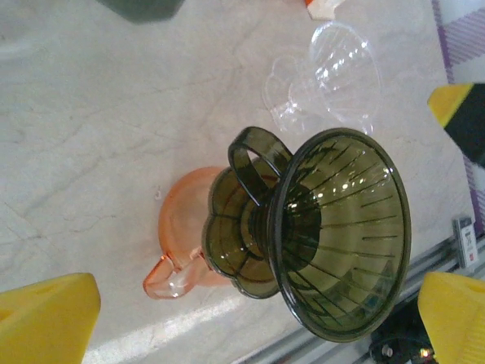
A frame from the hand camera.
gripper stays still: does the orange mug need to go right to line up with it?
Yes.
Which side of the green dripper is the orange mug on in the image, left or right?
Left.
